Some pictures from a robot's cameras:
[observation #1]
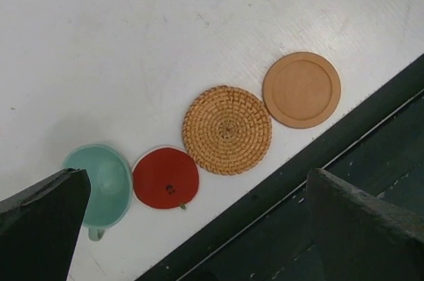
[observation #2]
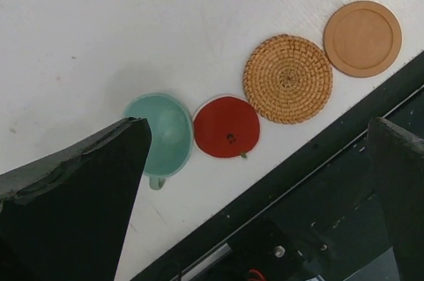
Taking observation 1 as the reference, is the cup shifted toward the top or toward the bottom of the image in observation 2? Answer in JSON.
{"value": "toward the top"}
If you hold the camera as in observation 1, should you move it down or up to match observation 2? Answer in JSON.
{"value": "down"}
